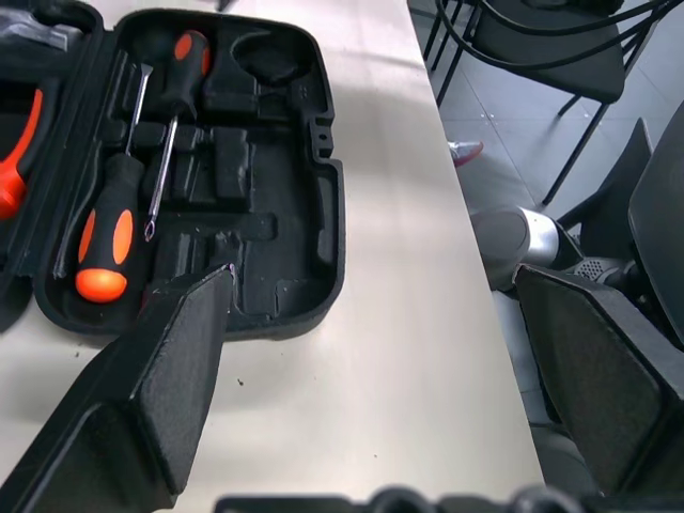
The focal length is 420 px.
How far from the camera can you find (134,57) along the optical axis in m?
0.26

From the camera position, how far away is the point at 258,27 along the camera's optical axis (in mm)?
296

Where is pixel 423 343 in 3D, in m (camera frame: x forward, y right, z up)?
(0.218, 0.044, -0.045)

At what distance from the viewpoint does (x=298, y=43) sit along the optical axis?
299mm

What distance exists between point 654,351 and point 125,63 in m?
0.29

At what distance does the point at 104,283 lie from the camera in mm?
179

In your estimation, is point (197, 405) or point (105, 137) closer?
point (197, 405)

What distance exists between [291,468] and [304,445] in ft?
0.04

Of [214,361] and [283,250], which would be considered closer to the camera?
[214,361]

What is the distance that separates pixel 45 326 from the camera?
18.1 centimetres

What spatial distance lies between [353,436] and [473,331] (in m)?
0.09

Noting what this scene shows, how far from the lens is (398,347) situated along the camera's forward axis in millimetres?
214

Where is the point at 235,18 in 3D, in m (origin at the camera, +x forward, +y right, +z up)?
(0.290, -0.072, 0.166)

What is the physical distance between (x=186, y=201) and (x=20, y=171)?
76 mm

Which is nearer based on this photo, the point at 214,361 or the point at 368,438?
the point at 214,361

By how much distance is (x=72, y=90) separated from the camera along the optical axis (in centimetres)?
22.7

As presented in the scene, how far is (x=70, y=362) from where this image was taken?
17.6cm

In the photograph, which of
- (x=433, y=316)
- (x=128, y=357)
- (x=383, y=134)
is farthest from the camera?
(x=383, y=134)

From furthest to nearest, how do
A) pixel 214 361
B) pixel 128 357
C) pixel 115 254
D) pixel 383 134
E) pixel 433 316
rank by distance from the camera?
1. pixel 383 134
2. pixel 433 316
3. pixel 115 254
4. pixel 214 361
5. pixel 128 357

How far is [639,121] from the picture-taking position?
0.49m

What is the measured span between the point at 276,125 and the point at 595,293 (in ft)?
0.75

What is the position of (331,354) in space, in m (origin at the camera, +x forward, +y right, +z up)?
(0.205, -0.004, -0.048)

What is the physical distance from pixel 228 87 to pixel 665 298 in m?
0.31
